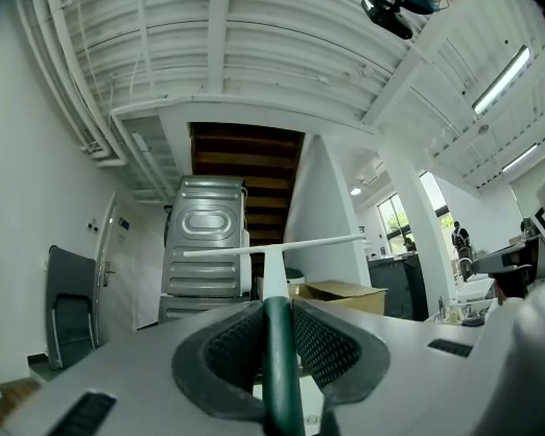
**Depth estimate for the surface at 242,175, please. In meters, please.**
1.92 m

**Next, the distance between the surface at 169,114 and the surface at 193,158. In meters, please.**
0.52 m

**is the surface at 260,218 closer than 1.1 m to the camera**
no

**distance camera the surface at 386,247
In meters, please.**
4.89 m

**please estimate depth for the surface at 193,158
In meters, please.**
1.57 m

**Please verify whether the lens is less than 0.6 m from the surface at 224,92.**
no

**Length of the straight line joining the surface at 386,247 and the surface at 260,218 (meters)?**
5.17 m

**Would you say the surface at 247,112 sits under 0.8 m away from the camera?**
no

